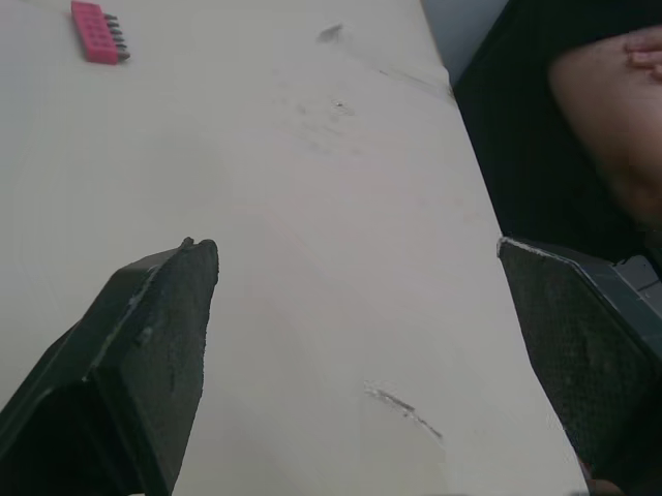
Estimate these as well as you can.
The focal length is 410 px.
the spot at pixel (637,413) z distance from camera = 0.056 meters
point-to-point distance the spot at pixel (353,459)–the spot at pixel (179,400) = 0.094 meters
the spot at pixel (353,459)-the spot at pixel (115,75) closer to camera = the spot at pixel (353,459)
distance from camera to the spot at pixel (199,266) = 0.090 meters
